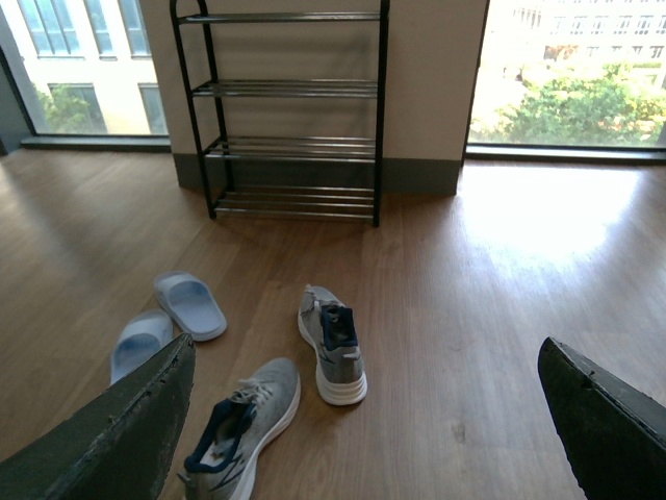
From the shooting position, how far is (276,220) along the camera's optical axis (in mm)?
1247

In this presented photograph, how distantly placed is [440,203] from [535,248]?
340 millimetres

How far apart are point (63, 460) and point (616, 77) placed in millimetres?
2179

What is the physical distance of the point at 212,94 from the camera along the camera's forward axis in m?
1.220

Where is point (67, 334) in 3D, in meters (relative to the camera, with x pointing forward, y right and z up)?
(0.843, -0.546, -0.164)

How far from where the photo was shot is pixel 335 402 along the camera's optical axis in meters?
0.691

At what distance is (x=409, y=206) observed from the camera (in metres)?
1.331

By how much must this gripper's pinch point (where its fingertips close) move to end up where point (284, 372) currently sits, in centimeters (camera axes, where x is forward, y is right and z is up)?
(59.4, -8.9, -17.5)

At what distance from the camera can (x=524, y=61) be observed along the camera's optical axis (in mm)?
1727

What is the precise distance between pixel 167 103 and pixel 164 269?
61.4 cm

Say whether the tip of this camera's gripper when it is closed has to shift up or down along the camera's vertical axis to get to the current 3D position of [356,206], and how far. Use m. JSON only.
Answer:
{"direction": "up", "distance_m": 0.175}

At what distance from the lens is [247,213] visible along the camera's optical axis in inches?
50.68

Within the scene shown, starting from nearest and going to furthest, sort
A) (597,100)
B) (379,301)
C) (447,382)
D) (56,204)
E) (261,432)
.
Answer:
(261,432), (447,382), (379,301), (56,204), (597,100)

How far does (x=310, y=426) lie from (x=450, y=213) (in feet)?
2.783

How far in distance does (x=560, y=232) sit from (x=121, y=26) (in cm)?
203.2

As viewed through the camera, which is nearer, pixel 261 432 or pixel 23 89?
pixel 261 432

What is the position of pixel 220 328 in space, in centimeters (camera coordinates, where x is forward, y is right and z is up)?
(83.8, -22.9, -14.9)

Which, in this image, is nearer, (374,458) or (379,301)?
(374,458)

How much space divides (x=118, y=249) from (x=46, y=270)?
0.554ft

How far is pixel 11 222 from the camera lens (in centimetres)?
122.3

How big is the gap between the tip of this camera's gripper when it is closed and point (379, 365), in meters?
0.707

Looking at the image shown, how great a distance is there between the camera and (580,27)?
1.641m

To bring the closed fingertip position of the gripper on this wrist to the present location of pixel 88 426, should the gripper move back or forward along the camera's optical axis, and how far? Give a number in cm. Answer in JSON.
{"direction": "back", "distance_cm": 3.3}

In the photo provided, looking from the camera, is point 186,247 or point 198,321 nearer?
point 198,321

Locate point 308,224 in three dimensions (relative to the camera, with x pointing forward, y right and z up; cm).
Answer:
(123.0, -7.3, 9.0)

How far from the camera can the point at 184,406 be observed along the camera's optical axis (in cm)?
9.4

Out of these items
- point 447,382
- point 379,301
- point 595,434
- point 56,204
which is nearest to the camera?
point 595,434
